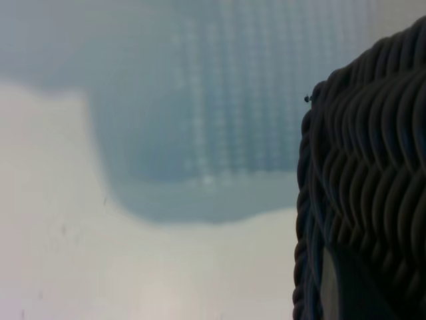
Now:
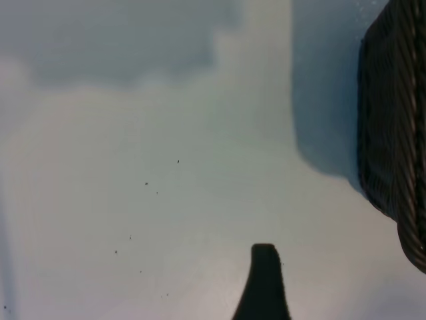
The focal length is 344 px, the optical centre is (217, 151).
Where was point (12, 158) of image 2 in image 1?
out of view
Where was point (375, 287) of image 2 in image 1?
out of view
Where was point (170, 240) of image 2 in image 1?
[92, 296]
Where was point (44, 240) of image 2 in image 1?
out of view
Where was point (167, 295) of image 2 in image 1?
out of view
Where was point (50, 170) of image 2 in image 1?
out of view
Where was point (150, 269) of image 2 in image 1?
out of view
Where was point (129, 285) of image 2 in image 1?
out of view
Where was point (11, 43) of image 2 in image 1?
out of view
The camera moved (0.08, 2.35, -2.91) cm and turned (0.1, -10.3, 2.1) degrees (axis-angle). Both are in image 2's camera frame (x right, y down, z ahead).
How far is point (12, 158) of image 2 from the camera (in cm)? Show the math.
Same point in image 1: out of view, so can't triangulate
Depth ≈ 20.7 cm
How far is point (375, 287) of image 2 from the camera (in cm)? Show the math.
Same point in image 1: out of view, so can't triangulate
Depth ≈ 26.1 cm
